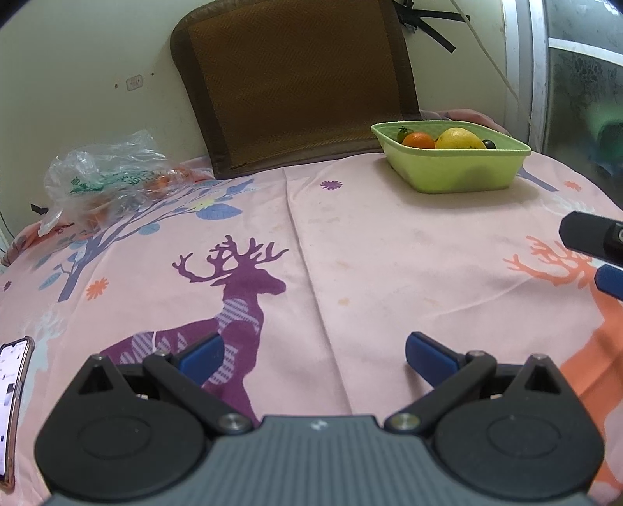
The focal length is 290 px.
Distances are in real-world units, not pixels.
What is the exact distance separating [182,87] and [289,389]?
1.667ft

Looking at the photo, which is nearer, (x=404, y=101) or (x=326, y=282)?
(x=326, y=282)

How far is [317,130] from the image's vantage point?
47.0 centimetres

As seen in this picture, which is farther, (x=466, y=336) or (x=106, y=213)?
(x=106, y=213)

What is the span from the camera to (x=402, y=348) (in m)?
0.16

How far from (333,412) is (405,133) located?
36.2cm

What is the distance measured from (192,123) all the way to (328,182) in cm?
30.2

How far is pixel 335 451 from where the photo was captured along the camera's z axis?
47mm

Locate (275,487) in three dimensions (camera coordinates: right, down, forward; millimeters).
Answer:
(-7, 38, 39)

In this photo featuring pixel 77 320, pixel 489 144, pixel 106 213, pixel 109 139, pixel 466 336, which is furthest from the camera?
pixel 109 139

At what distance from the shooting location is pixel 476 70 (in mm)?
438

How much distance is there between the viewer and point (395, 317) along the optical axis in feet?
0.57

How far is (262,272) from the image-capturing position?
0.23 m

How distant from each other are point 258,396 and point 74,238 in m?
0.46

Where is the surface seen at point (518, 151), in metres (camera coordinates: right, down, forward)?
(0.219, -0.128, 0.244)

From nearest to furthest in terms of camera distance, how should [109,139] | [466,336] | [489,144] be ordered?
[466,336] < [489,144] < [109,139]

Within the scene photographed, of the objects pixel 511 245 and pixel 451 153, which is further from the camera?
pixel 451 153

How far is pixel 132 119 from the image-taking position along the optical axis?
402mm

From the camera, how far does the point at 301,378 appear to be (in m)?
0.15

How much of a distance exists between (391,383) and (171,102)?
1.760ft

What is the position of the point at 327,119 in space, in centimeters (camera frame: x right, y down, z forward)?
(1.5, -26.0, 46.1)

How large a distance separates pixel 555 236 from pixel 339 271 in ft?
0.70

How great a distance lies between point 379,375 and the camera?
14.5 centimetres
